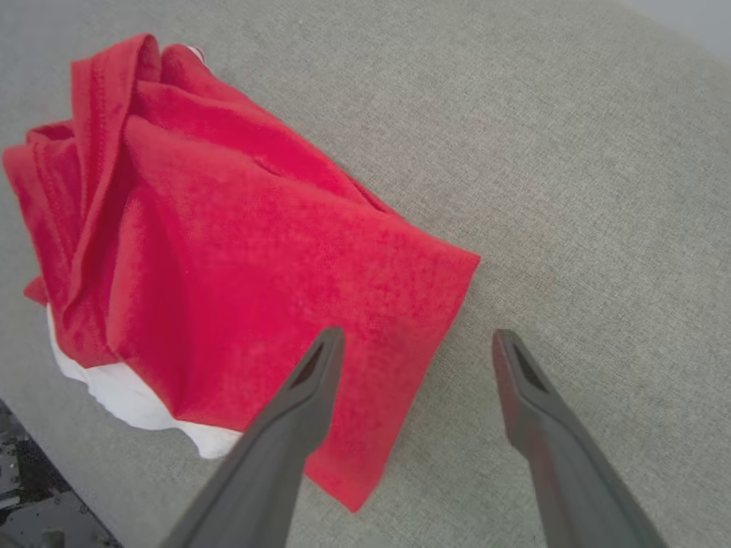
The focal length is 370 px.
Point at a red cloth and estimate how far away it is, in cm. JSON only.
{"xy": [218, 248], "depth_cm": 16.4}
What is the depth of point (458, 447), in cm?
17.8
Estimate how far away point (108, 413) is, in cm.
19.5
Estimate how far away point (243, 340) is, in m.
0.165
